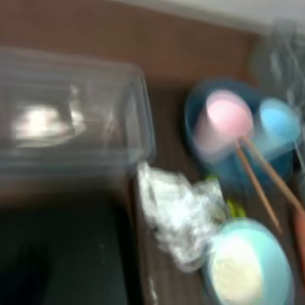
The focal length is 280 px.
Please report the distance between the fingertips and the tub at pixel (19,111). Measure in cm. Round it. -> I'd put it at 37 centimetres.
